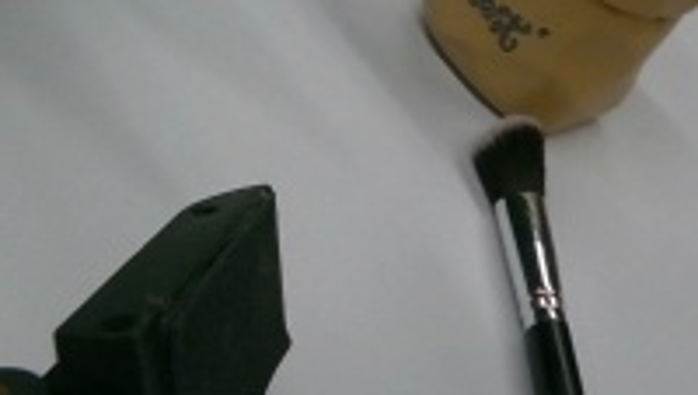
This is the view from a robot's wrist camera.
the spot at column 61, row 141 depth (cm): 19.9
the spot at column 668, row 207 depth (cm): 26.6
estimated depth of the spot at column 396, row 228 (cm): 21.5
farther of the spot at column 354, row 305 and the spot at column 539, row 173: spot at column 539, row 173
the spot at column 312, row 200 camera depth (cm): 21.2
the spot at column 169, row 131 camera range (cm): 21.2
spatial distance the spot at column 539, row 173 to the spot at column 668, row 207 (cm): 7.1
